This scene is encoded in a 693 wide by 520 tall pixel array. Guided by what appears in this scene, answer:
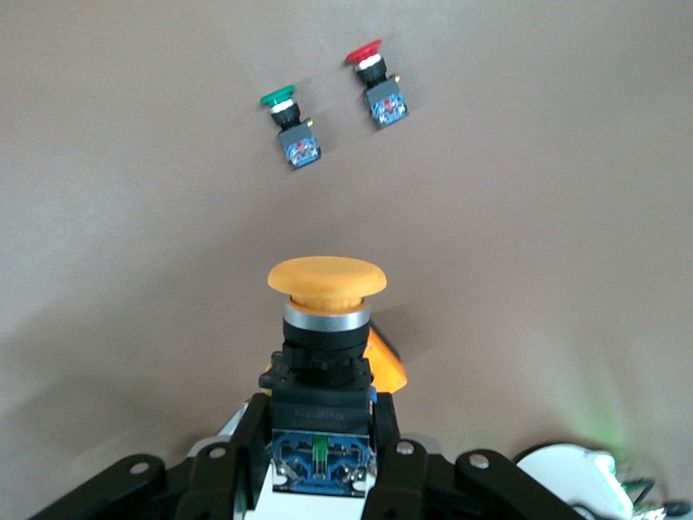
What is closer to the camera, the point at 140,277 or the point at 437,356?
the point at 140,277

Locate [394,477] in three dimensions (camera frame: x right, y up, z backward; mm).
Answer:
(11, -53, -103)

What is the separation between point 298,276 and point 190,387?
0.503 metres

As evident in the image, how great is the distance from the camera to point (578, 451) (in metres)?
0.625

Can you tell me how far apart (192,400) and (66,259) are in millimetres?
243

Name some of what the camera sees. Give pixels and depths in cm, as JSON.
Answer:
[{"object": "yellow button", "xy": [325, 280], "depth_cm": 13.8}]

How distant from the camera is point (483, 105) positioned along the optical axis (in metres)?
0.452

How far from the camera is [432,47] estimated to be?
0.428m

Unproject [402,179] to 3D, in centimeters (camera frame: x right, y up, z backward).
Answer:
(6.1, 9.4, -47.8)

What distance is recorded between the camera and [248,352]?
1.818 ft

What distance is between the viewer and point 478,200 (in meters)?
0.492

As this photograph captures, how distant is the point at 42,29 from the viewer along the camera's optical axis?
1.332ft

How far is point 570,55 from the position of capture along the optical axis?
43.6cm

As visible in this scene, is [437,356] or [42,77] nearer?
[42,77]

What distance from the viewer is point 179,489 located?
10.7 cm

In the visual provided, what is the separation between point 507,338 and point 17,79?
63.8 centimetres

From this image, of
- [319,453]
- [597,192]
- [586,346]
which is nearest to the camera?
[319,453]

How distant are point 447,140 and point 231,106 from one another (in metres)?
0.237
